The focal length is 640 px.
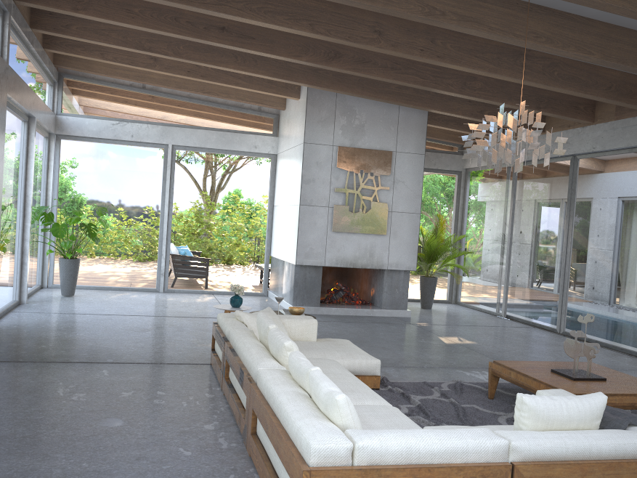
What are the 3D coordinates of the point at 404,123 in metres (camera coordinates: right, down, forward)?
(1.40, -1.87, 10.48)

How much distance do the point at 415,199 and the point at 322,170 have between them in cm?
165

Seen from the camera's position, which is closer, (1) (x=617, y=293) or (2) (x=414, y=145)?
(1) (x=617, y=293)

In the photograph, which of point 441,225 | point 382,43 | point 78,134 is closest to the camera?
point 382,43

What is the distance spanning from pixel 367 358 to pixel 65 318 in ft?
14.7

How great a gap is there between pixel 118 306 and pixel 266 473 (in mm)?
6789

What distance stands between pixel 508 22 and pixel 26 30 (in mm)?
5864

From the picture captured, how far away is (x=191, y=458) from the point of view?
3809 mm

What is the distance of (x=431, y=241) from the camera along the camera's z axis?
11921mm

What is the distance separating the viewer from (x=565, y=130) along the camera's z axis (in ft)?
32.6

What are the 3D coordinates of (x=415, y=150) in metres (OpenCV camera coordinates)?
(1.57, -1.45, 10.54)

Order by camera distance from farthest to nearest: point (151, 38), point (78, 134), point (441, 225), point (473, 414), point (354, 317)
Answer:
point (441, 225), point (78, 134), point (354, 317), point (151, 38), point (473, 414)

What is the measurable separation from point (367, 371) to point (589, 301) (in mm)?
5131

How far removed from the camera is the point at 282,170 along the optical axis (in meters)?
11.5

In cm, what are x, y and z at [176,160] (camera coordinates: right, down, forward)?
(-259, -142, 1166)

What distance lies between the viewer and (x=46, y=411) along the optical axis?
14.6 feet

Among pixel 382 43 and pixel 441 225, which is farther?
pixel 441 225

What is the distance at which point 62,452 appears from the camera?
12.3 feet

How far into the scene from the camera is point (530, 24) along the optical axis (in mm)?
6366

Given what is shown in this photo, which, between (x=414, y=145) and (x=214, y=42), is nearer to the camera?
(x=214, y=42)

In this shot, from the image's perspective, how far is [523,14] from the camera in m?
6.34

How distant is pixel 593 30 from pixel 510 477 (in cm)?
517

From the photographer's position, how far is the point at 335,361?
5.41 metres
